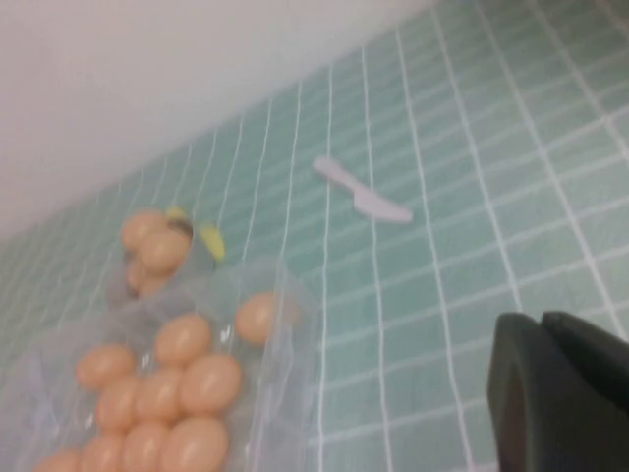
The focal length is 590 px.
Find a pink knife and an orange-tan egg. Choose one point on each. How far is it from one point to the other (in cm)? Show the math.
Pink knife: at (370, 204), depth ≈ 51.9 cm
Orange-tan egg: at (108, 363), depth ≈ 53.0 cm
Gap in the image plane ≈ 27.1 cm
Depth gap = 53.0 - 51.9 = 1.1 cm
Distance = √(gap in the image plane² + depth gap²) = √(27.1² + 1.1²) = 27.1 cm
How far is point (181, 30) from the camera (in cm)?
76.4
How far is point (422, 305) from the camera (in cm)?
41.0
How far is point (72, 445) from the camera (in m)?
0.52
